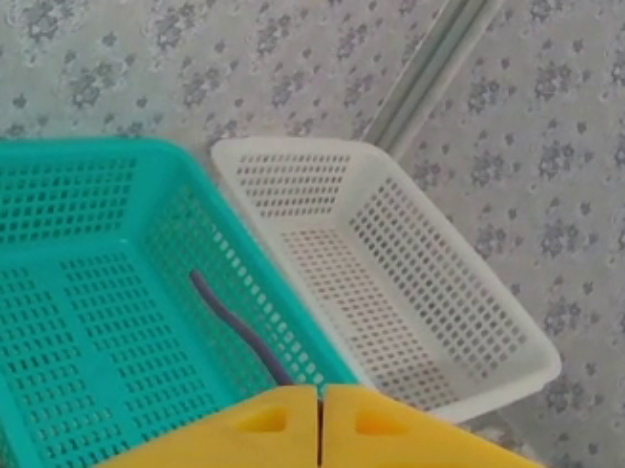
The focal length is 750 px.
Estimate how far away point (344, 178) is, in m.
0.909
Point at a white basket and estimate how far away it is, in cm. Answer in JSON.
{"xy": [398, 289], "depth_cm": 86.4}
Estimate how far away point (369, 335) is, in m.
0.793
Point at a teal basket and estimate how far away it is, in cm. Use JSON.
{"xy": [65, 243], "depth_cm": 69.2}
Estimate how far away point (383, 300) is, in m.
0.852
